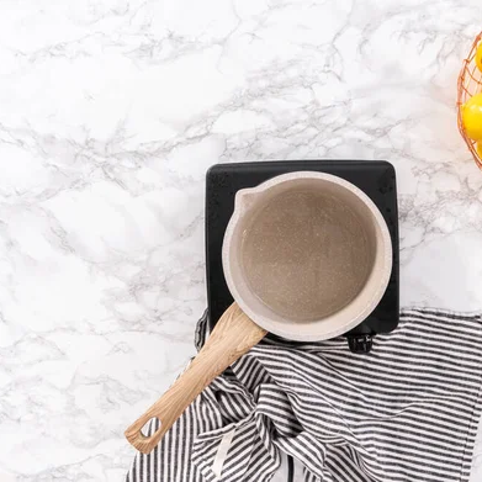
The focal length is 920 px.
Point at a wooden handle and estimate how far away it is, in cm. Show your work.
Location: (199, 375)
Edges: (134, 446), (249, 318)
Span in pixels = √((249 - 134)² + (446 - 318)²) = 172 px
Actual span ≈ 18.4 cm
Depth = focal length × actual span / span in pixels = 920 × 18.4 / 172 = 98.4 cm
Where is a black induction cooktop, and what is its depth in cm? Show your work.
Location: (264, 171)
Edges: (205, 204), (397, 253)
Span in pixels = √((397 - 205)² + (253 - 204)²) = 198 px
Actual span ≈ 22.7 cm
Depth = focal length × actual span / span in pixels = 920 × 22.7 / 198 = 105.5 cm
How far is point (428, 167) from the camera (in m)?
1.142
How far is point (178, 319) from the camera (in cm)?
117.3
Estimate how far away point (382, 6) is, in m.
1.117
